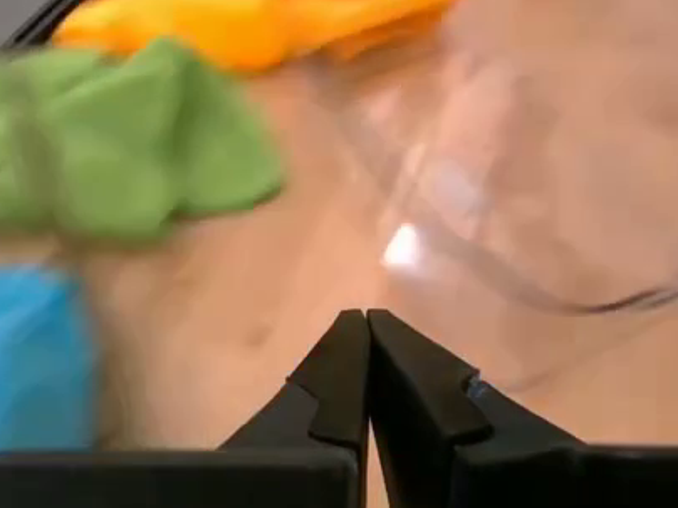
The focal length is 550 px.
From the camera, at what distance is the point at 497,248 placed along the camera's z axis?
30.9cm

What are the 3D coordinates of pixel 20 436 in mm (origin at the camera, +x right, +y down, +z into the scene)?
(-111, 64, 184)

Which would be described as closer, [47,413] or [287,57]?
[47,413]

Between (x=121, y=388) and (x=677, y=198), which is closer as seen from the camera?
(x=121, y=388)

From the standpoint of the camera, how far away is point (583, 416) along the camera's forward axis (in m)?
0.258

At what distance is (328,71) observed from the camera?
39.6cm

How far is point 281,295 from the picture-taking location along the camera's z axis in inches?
11.54

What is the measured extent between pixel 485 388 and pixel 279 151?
0.295 metres

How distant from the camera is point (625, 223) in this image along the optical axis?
31.8 cm

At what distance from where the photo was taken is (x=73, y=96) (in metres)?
0.295

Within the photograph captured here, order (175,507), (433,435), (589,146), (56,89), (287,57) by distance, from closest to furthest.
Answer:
(175,507)
(433,435)
(56,89)
(589,146)
(287,57)

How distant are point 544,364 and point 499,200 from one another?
103mm

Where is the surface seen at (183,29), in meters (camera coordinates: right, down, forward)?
(-0.113, -0.164, 0.388)

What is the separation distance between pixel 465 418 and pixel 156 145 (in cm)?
28.5

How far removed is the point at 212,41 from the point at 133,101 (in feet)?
0.349

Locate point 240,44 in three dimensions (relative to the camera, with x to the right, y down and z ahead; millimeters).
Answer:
(-70, -150, 383)

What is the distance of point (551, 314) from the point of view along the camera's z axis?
0.287 metres

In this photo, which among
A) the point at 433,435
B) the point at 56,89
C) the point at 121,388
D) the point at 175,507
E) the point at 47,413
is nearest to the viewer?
the point at 175,507

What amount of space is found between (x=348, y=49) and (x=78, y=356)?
279 mm

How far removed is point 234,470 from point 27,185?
0.988ft

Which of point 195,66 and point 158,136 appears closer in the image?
point 158,136

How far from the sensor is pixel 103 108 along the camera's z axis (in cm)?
29.8

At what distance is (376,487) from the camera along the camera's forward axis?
241 millimetres
